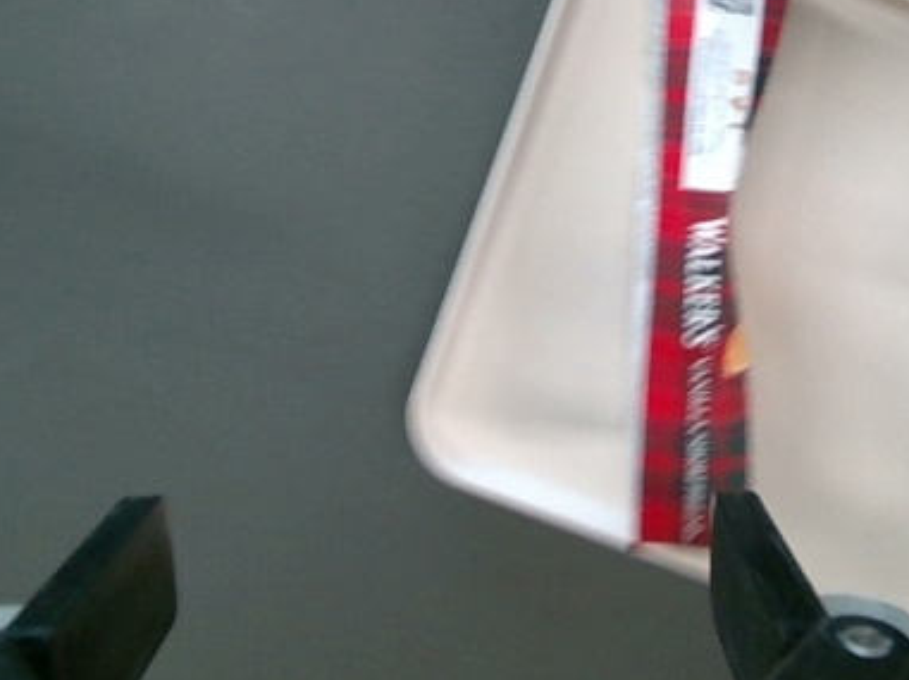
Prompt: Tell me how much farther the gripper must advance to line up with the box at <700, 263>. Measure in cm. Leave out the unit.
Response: 19.9

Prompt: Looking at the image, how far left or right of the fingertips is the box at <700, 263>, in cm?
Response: right by 9.0

